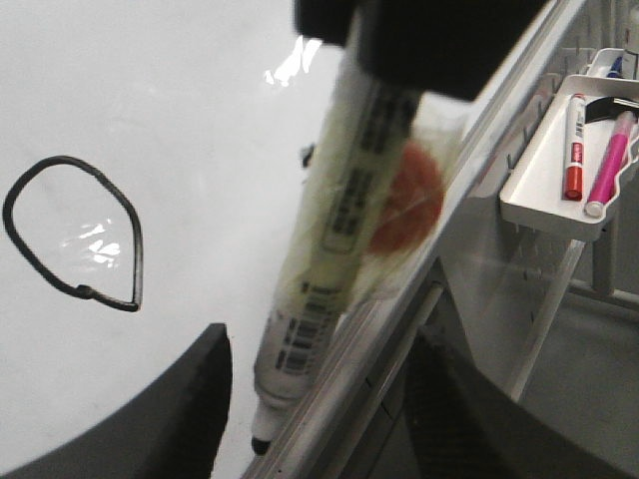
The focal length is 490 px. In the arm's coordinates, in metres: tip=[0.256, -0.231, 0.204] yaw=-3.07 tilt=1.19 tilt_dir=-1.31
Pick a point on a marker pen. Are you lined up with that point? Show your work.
Marker pen: at (366, 122)
Spot straight below the gripper: (318, 359)
Error right in the image ≈ 0.030 m
Error up in the image ≈ 0.010 m
Image right, in the arm's axes = (cos(yaw), sin(yaw)) = (cos(-3.07), sin(-3.07)) = (-0.997, -0.072)
Image up, in the arm's axes = (-sin(yaw), cos(yaw)) = (0.072, -0.997)
Move = error right * image right + error up * image up = 0.030 * (-0.997, -0.072) + 0.010 * (0.072, -0.997) = (-0.029, -0.012) m
Goal = tip + move = (0.256, -0.231) + (-0.029, -0.012) = (0.227, -0.243) m
Distance to move = sqrt((-0.029)^2 + (-0.012)^2) = 0.031 m
Lined up (within 0.02 m)? 0.031 >= 0.02, so no
